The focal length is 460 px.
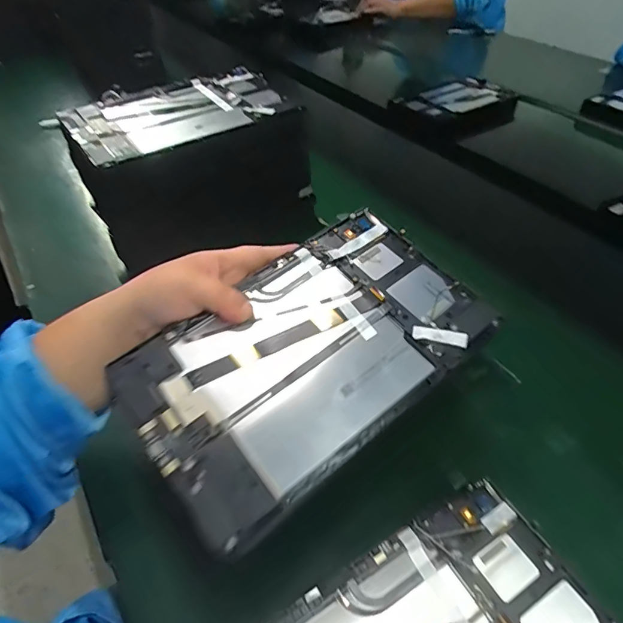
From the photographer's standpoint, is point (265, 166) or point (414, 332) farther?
point (265, 166)

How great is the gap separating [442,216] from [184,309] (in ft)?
3.867

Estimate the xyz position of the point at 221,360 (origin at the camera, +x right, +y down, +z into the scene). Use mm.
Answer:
(-61, 33, 309)

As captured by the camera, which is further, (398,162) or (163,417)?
(398,162)

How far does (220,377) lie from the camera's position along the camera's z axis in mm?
302

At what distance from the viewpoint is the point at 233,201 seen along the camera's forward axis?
56.6 cm

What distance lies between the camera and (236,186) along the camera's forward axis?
54.6 cm

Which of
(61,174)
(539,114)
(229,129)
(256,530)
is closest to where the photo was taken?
(256,530)

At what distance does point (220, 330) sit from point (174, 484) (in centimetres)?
10.7

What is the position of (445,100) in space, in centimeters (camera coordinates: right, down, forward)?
(28.2, -44.3, 95.7)

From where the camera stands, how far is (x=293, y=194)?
1.985 feet

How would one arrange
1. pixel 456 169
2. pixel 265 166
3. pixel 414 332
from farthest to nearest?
1. pixel 456 169
2. pixel 265 166
3. pixel 414 332

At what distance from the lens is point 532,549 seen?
292 mm

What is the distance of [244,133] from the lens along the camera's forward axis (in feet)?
1.592

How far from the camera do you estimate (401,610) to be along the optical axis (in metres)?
0.268

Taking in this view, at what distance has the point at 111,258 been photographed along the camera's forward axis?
59.3 centimetres

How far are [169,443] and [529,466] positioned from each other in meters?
0.298

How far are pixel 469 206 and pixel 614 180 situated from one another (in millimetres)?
345

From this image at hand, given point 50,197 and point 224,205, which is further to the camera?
point 50,197

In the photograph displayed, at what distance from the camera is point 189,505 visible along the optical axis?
25.2cm

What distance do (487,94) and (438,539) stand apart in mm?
945

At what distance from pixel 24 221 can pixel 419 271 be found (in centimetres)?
65.5

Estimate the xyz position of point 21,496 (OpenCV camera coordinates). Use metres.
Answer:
(-0.192, 0.123, 0.302)
